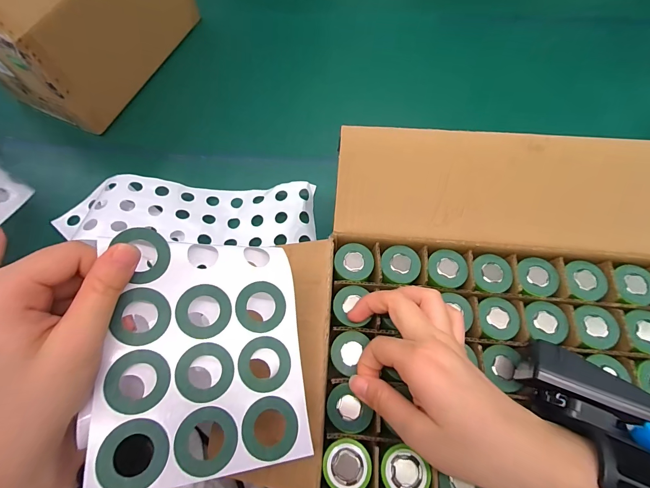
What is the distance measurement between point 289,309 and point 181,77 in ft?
1.827

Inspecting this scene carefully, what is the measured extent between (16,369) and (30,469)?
0.049 metres

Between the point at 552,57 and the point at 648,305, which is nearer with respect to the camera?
the point at 648,305

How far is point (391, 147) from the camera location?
0.939ft

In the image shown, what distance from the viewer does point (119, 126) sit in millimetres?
531

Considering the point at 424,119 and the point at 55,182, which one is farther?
the point at 424,119

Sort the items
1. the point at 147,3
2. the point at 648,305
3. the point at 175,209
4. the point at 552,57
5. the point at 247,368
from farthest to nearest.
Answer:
the point at 552,57 > the point at 147,3 > the point at 175,209 > the point at 648,305 > the point at 247,368

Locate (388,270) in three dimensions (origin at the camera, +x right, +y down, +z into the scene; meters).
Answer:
(0.051, 0.022, 0.276)

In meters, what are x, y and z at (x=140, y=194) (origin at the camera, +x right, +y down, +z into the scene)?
(-0.246, -0.066, 0.432)

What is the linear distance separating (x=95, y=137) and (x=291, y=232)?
355 mm

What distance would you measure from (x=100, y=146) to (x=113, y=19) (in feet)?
0.592

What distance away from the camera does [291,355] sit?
0.205 m

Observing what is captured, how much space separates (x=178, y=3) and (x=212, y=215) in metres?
0.376

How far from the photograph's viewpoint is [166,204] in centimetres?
43.2

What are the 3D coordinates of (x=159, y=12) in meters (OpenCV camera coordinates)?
(-0.261, -0.362, 0.511)

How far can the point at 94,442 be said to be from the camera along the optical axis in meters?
0.155

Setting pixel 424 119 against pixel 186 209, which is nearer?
pixel 186 209

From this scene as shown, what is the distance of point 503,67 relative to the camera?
0.630 metres

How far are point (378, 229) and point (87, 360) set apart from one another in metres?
0.214

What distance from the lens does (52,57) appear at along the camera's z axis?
1.302 feet

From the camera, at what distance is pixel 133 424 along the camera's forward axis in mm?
164

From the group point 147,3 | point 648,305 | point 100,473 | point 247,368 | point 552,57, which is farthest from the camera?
point 552,57

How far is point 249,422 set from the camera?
18.3 centimetres
